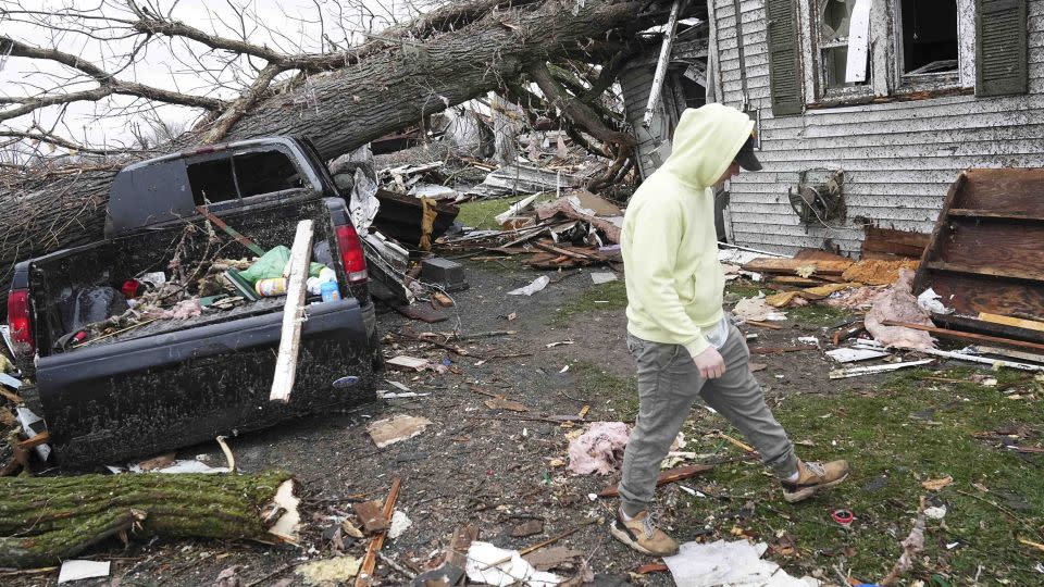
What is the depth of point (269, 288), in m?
5.141
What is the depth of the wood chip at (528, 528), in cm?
371.7
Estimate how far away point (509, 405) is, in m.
5.422
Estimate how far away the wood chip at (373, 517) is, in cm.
384.4
